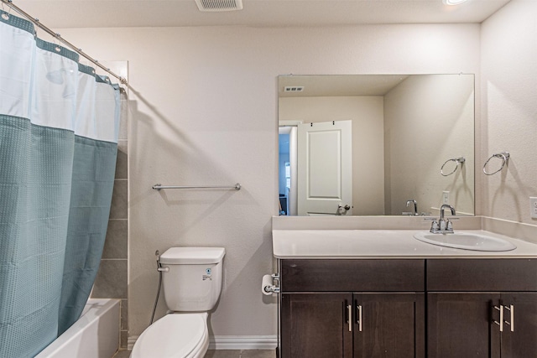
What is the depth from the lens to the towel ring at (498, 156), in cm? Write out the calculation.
Opposite edges: (484, 174), (507, 152)
Real span parallel to the image plane ≈ 20.1 cm
Span in the image = sqrt((507 - 484)^2 + (174 - 152)^2) = 32 px
Focal length ≈ 280 px
Depth = focal length * real span / span in the image = 280 * 20.1 / 32 = 175.9 cm
